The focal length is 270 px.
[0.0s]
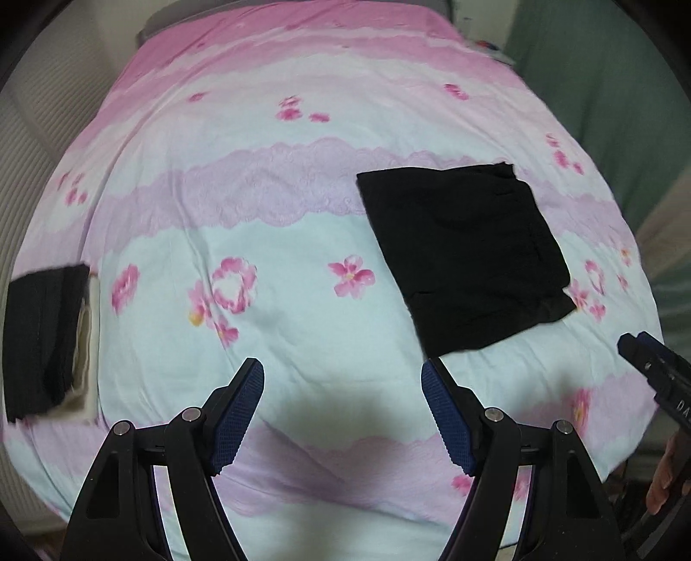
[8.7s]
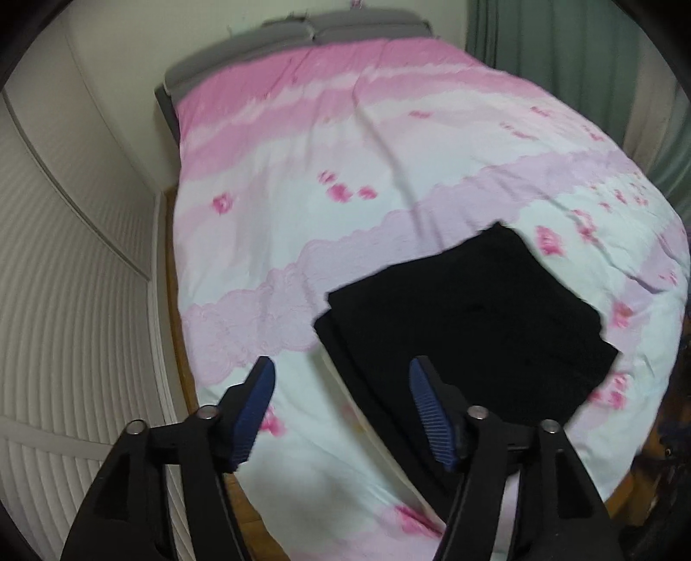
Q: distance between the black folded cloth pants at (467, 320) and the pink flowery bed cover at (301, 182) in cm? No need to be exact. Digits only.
38
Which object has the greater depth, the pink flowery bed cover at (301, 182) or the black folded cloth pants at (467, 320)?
pink flowery bed cover
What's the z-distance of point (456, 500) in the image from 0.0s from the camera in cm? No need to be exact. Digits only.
22
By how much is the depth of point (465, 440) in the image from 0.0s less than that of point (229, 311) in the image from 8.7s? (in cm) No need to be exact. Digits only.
31
